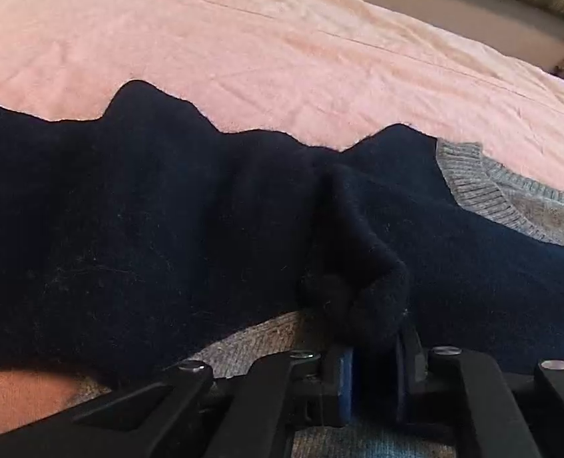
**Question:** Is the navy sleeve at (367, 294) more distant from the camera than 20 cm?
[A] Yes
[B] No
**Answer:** B

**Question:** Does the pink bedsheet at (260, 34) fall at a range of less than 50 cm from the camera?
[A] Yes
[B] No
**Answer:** A

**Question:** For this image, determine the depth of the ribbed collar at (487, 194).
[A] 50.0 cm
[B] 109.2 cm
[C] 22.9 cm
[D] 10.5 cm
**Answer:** C

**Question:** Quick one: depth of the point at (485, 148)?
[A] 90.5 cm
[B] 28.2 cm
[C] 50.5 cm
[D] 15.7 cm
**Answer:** B

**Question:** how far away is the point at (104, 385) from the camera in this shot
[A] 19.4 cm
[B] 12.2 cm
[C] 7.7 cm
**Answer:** B

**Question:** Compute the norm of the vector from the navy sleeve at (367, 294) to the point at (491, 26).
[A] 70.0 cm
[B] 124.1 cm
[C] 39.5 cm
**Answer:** B

